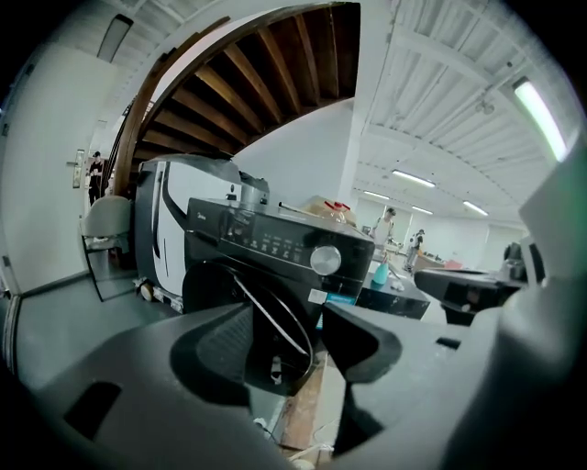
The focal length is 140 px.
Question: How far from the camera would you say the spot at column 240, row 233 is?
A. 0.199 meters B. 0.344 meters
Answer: B.

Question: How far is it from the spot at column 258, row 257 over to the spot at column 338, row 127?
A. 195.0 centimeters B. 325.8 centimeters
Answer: A.

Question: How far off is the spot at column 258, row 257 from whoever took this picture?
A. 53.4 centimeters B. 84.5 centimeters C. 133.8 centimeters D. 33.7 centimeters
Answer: D.

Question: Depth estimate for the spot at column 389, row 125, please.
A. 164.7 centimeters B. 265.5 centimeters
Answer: A.

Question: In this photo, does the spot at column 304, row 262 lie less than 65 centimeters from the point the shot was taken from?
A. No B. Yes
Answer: B.

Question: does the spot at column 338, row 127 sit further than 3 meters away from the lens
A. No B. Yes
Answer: A.

